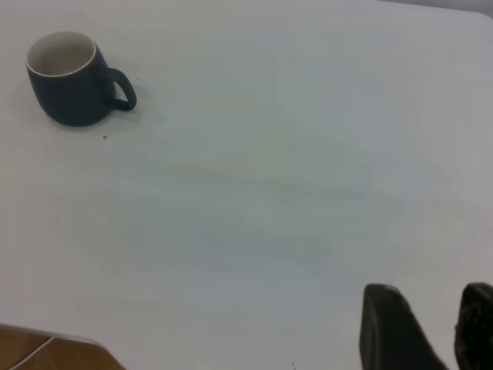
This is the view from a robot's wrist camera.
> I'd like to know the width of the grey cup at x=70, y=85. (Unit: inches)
The grey cup at x=70, y=85: about 3.4 inches.
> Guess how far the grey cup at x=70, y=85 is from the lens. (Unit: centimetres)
That's 51.4 centimetres.
